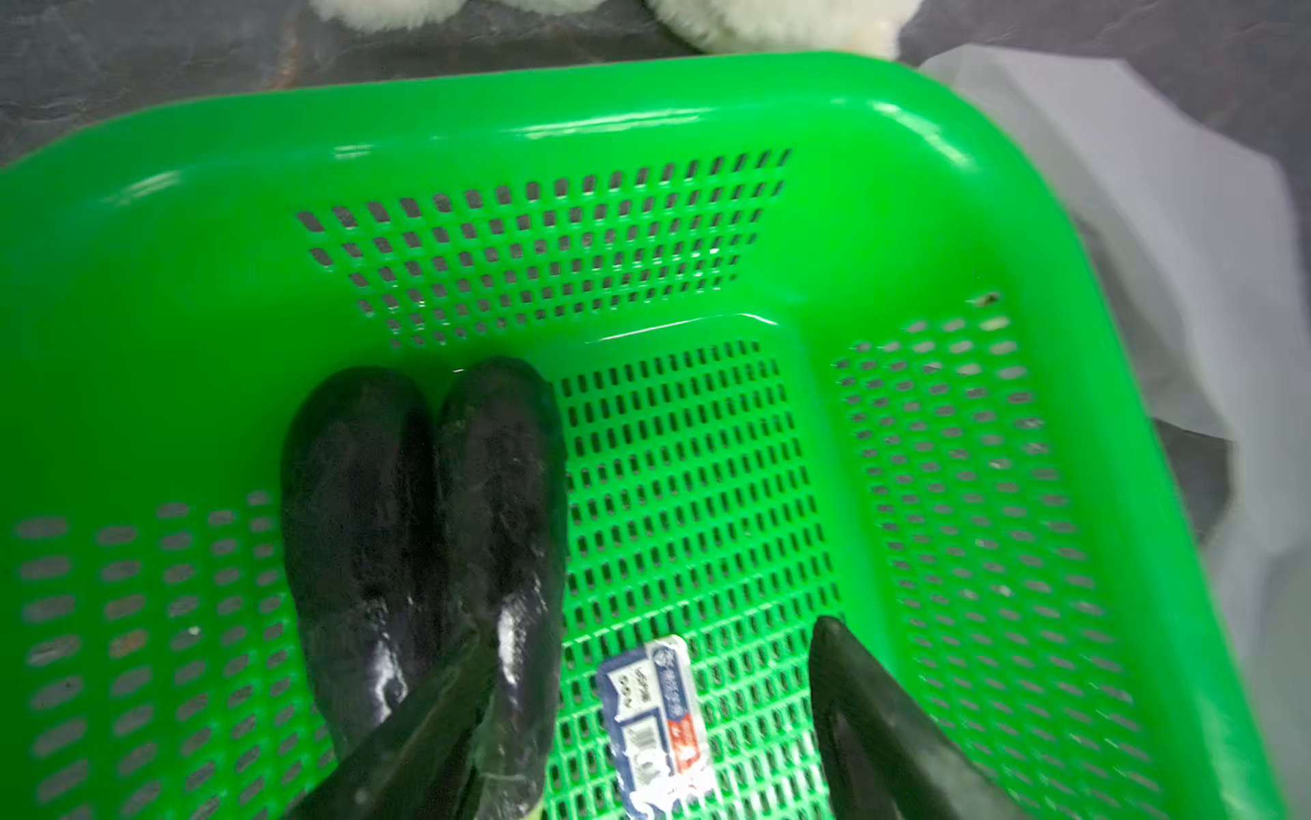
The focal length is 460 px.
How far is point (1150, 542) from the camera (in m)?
0.118
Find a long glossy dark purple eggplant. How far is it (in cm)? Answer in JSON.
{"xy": [498, 425], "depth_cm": 14.1}
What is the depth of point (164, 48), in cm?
18.2
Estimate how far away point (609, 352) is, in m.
0.192
